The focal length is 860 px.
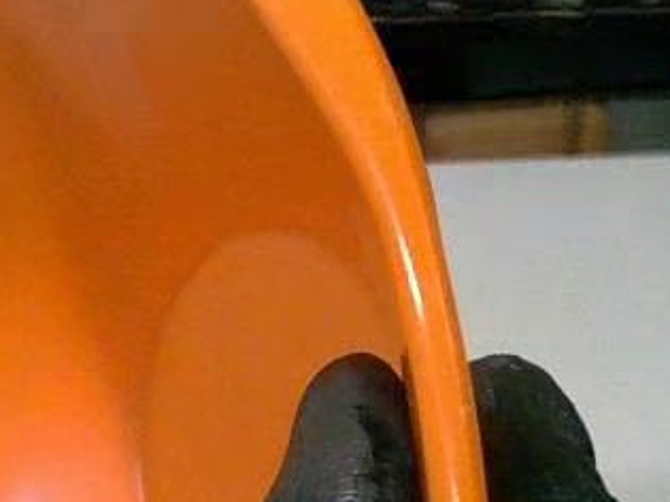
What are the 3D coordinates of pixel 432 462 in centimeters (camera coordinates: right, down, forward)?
(0.8, 1.6, 6.6)

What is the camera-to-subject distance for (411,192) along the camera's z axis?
0.239 ft

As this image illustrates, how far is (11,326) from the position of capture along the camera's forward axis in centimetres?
19.5

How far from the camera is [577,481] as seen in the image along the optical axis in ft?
0.226

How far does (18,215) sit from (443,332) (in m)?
0.140

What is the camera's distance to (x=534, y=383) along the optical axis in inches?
3.15

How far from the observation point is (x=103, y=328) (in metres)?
0.188

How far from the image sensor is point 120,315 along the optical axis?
0.605 feet

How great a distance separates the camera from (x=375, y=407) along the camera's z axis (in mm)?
73

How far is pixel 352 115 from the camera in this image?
7.7cm

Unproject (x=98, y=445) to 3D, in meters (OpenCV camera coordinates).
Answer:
(-0.054, 0.044, 0.194)

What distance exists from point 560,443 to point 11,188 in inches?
5.59

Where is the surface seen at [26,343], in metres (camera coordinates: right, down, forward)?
(-0.070, 0.021, 0.195)

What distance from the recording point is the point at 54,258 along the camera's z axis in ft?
0.613
